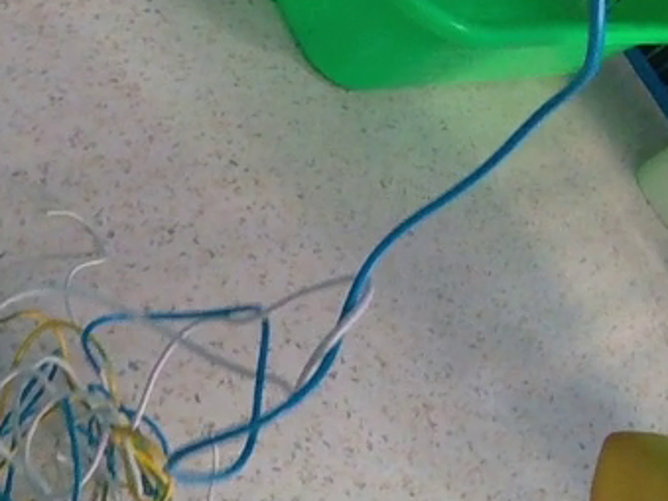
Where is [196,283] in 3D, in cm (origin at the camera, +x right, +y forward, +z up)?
(-6.1, 33.3, -1.4)

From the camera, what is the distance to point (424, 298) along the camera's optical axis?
0.416 m

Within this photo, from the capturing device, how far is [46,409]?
254 millimetres

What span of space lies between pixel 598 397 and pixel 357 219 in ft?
0.575

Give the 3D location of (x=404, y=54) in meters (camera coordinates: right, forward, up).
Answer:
(0.037, 0.411, 0.105)

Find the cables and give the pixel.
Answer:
(85, 498)

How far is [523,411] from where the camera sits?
0.419 m

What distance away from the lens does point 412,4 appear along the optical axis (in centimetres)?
36.1

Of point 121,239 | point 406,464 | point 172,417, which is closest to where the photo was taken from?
point 172,417

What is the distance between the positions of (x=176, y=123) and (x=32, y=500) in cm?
18.8

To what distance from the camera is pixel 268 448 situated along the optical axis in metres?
0.318

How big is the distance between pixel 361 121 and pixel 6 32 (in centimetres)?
20.8

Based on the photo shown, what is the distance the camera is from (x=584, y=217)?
0.547 m

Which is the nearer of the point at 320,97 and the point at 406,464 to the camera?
the point at 406,464

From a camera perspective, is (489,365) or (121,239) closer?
(121,239)

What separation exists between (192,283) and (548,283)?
0.810 ft

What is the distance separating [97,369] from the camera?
0.939 feet

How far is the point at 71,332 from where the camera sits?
28.9cm
